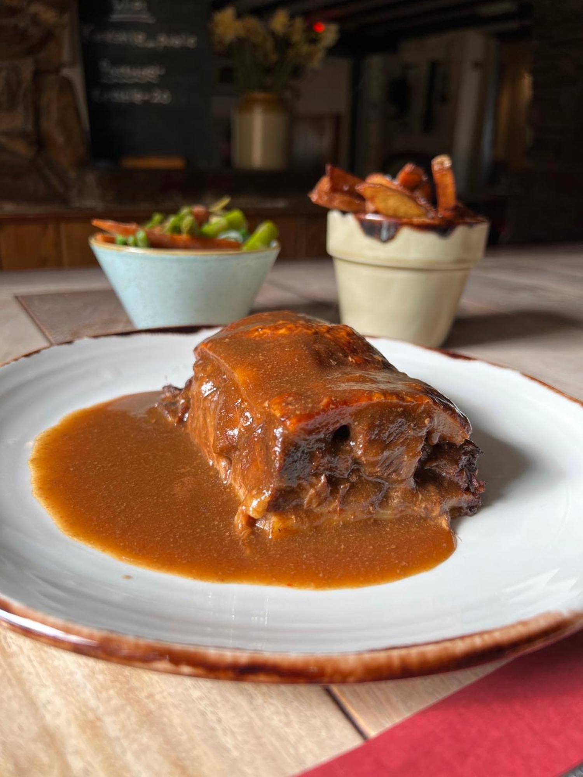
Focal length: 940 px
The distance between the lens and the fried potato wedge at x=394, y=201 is 58.7 cm.
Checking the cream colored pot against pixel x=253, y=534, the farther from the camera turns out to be the cream colored pot.
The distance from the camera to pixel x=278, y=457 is 40.4 cm.
